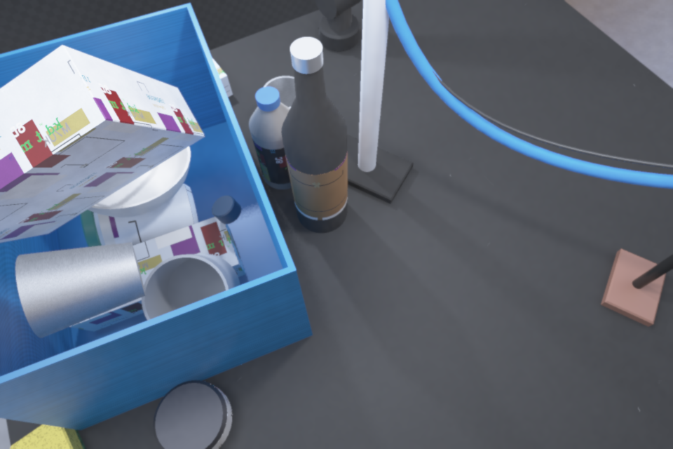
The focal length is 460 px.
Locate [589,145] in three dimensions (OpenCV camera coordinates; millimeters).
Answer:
(408, -127, 735)

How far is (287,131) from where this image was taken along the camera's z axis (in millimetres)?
505

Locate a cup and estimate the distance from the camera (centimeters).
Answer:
[76, 284], 40.9 centimeters

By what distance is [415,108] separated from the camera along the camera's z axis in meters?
0.78

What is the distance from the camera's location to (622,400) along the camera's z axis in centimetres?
55.2

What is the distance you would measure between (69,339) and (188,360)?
0.21 metres

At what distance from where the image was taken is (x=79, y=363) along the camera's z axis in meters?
0.39

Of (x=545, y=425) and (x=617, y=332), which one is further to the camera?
(x=617, y=332)

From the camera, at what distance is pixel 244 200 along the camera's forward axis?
2.283ft

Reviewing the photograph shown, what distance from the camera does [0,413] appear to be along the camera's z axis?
1.359ft

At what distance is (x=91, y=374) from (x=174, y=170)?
27.3 cm

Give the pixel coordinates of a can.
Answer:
(193,417)

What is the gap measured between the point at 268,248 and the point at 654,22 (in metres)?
2.50

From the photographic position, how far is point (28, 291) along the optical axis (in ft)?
1.28

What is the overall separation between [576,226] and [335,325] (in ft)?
1.25

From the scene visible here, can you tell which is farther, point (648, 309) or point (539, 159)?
point (648, 309)

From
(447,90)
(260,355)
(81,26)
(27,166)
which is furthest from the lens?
(81,26)

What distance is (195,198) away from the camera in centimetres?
70.0

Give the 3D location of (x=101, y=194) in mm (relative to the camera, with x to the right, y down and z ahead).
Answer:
(-246, -31, 476)
